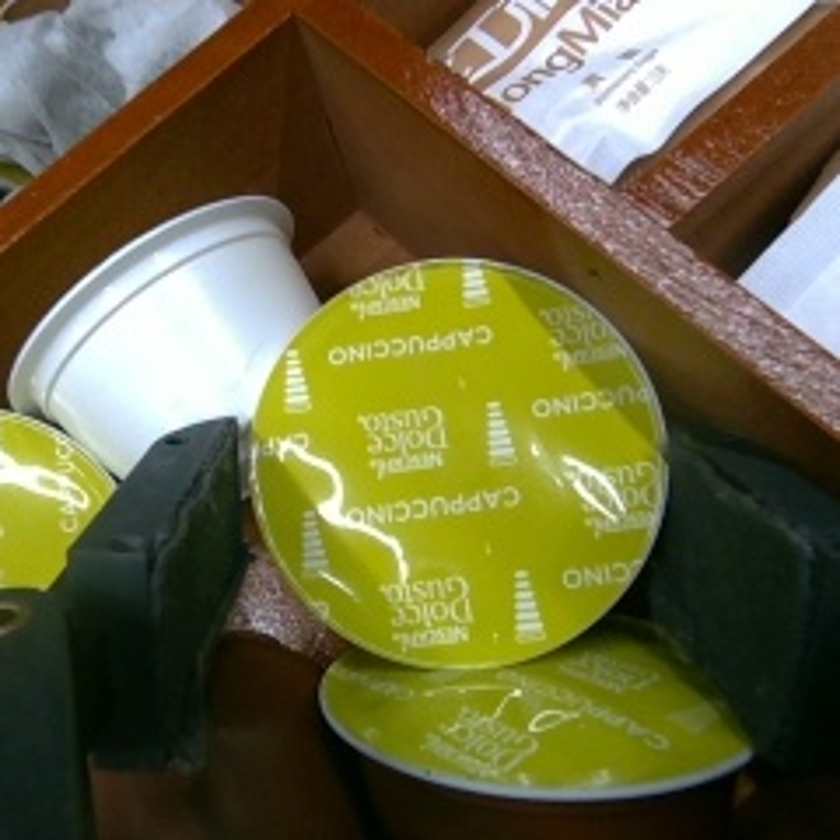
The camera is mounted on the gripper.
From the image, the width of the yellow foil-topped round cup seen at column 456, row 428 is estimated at 47 millimetres.
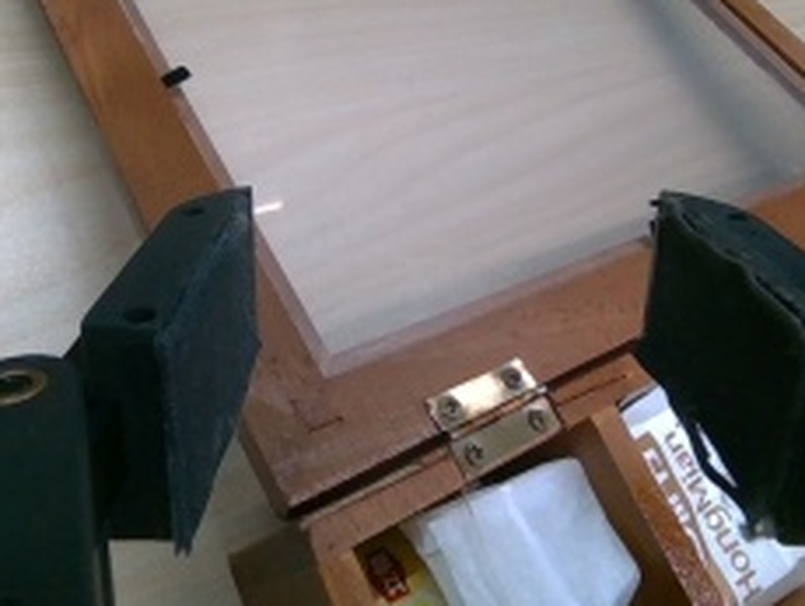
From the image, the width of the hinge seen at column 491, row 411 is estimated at 15 millimetres.
